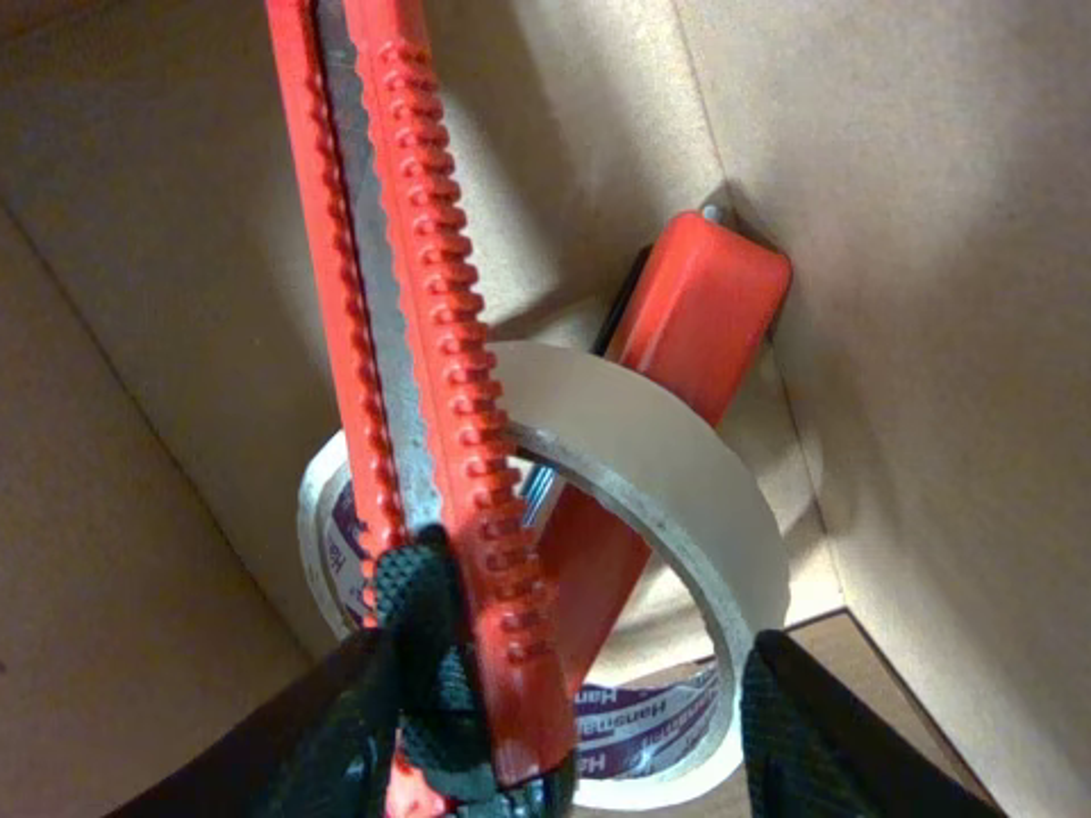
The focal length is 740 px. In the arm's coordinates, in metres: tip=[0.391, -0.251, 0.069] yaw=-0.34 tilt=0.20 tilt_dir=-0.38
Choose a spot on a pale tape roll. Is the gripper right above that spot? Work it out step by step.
Pale tape roll: at (601, 423)
Spot straight below the gripper: (559, 669)
Offset right in the image ~ 0.009 m
Offset up in the image ~ 0.026 m
Image right, in the arm's axes = (cos(yaw), sin(yaw)) = (cos(-0.34), sin(-0.34)) = (0.943, -0.333)
Image up, in the arm's axes = (-sin(yaw), cos(yaw)) = (0.333, 0.943)
Move = offset right * image right + offset up * image up = 0.009 * (0.943, -0.333) + 0.026 * (0.333, 0.943) = (0.017, 0.022) m
Goal = tip + move = (0.391, -0.251) + (0.017, 0.022) = (0.408, -0.229) m
Distance to move = sqrt(0.017**2 + 0.022**2) = 0.028 m
Lined up (within 0.02 m)? 0.028 >= 0.02, so no
